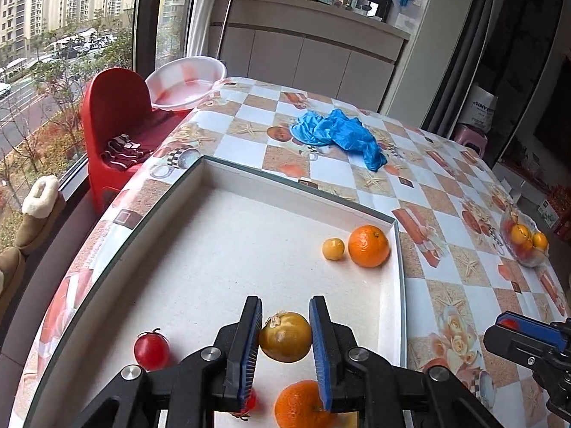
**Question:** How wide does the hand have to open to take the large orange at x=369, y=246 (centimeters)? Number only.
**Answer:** 3.9

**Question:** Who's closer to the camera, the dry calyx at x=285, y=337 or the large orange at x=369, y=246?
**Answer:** dry calyx

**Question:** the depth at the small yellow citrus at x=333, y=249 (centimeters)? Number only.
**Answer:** 23.3

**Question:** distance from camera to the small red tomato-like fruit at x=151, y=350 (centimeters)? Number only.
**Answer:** 13.3

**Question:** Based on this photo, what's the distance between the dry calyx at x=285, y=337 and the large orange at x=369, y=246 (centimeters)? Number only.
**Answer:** 14.6

